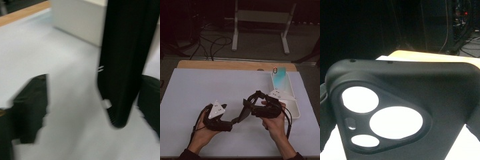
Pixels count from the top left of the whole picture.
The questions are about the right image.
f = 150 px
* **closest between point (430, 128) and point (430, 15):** point (430, 128)
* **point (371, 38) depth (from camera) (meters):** 1.3
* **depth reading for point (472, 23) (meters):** 1.9
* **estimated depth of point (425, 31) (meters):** 1.5
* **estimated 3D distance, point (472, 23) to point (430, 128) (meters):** 2.1
